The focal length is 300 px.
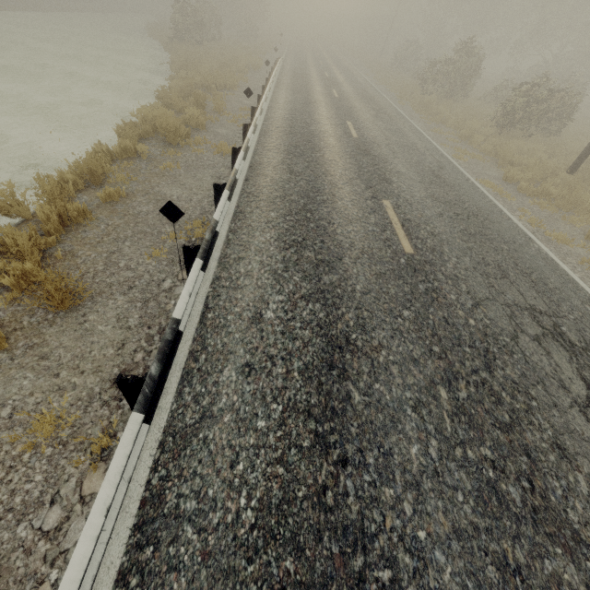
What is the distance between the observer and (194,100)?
12.1m

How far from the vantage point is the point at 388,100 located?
18328mm

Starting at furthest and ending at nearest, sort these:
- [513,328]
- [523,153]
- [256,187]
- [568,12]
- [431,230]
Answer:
[568,12], [523,153], [256,187], [431,230], [513,328]

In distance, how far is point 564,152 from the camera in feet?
46.0

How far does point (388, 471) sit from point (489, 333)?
2.78 metres

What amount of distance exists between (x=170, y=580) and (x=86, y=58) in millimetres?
27184

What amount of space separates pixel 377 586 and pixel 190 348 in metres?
2.87

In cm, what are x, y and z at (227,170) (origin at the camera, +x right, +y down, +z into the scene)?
(-186, -342, 809)

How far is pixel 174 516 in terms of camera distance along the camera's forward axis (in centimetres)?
247

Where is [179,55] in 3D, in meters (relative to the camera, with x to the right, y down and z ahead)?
(-7.67, -15.86, 19.56)

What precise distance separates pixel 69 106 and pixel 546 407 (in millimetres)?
17220

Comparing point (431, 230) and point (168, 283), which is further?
point (431, 230)

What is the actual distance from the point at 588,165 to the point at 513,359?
43.0 ft

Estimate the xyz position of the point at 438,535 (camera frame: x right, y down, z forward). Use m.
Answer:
(1.23, 2.07, 2.54)

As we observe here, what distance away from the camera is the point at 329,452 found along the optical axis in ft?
9.64

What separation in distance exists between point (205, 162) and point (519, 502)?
9190mm

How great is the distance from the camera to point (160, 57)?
21766 mm

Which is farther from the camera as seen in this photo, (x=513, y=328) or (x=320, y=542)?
(x=513, y=328)

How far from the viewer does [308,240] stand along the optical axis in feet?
18.6

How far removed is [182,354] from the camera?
362cm

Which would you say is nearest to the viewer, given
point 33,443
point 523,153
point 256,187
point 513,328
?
point 33,443

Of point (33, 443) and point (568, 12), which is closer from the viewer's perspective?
point (33, 443)
